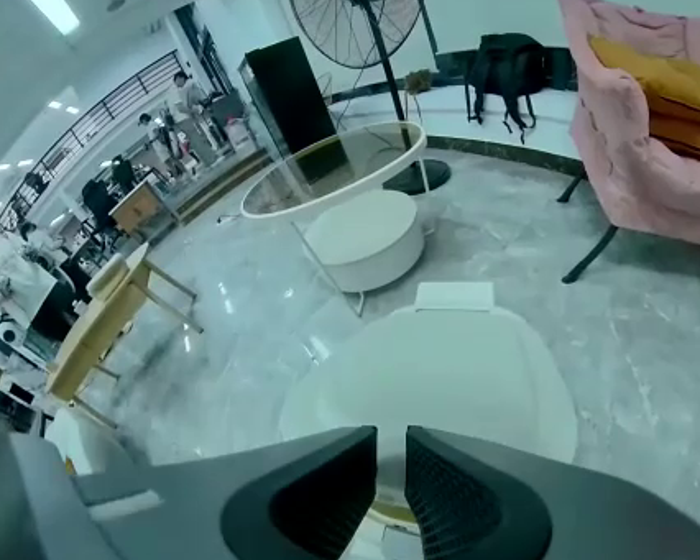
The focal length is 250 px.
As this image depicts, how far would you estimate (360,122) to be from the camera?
215.1cm

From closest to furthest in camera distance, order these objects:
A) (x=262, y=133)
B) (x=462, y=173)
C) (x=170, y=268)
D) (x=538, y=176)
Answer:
(x=538, y=176), (x=462, y=173), (x=170, y=268), (x=262, y=133)

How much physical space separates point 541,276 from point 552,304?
11.8 centimetres

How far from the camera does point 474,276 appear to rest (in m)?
0.783

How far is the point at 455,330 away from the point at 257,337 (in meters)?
0.943

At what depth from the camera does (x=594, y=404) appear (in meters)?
0.372

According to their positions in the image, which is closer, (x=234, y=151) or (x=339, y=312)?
(x=339, y=312)

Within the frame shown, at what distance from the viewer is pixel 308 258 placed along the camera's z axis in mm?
1254

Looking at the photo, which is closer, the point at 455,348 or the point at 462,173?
the point at 455,348

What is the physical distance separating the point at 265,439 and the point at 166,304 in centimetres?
86.3

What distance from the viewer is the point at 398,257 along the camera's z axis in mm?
799

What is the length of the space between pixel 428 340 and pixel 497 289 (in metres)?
0.607

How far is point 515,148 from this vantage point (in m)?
1.137

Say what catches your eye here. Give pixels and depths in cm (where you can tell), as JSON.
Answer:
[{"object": "round table", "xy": [347, 186]}, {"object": "pink armchair", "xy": [638, 183]}, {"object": "lid", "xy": [444, 375], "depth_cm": 21.2}]

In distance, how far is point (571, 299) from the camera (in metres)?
0.570

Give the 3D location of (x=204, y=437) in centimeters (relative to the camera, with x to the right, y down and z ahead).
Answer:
(-57.6, 57.6, 78.2)

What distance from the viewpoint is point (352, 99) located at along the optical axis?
2295mm

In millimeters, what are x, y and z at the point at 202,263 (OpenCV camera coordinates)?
(-1149, -142, 1844)
